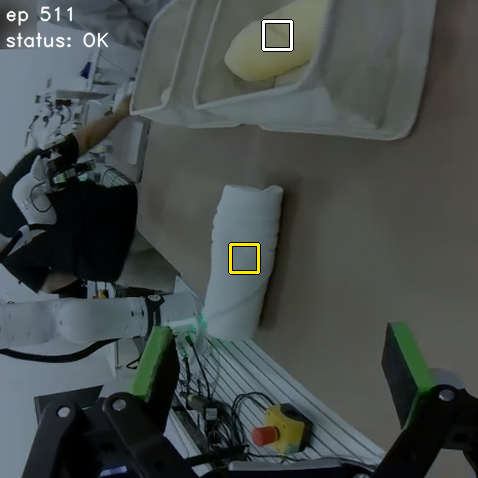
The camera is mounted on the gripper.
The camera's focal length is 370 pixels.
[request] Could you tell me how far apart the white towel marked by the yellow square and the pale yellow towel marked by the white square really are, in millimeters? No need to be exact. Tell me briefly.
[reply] Roughly 281 millimetres.
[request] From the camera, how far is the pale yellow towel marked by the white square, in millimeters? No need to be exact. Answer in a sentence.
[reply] That's 404 millimetres.
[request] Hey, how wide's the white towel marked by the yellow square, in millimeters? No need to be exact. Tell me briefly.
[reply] Roughly 83 millimetres.
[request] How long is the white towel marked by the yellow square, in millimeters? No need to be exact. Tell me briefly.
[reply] 205 millimetres, roughly.
